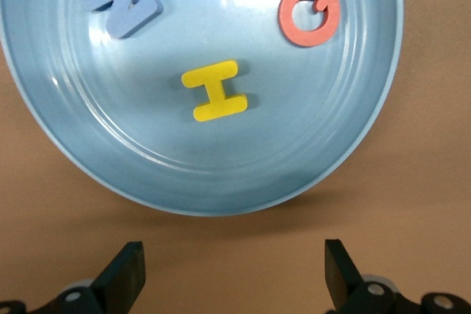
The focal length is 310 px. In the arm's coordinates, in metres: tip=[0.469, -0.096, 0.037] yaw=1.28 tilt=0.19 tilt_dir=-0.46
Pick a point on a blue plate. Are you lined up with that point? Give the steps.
Blue plate: pixel (109, 99)
Spot straight below the gripper: (240, 202)
Gap right in the picture ≈ -0.074 m
Gap up in the picture ≈ 0.072 m
Picture right, in the arm's axes = (cos(yaw), sin(yaw)) = (cos(1.28), sin(1.28)) = (0.287, 0.958)
Picture up, in the arm's axes = (-sin(yaw), cos(yaw)) = (-0.958, 0.287)
Move = gap right · picture right + gap up · picture up = -0.074 · (0.287, 0.958) + 0.072 · (-0.958, 0.287) = (-0.090, -0.050) m
Goal = tip + move = (0.469, -0.096) + (-0.090, -0.050) = (0.379, -0.146) m
Distance to move = √((-0.090)² + (-0.050)²) = 0.103 m
Lined up (within 0.02 m)? 0.103 ≥ 0.02, so no
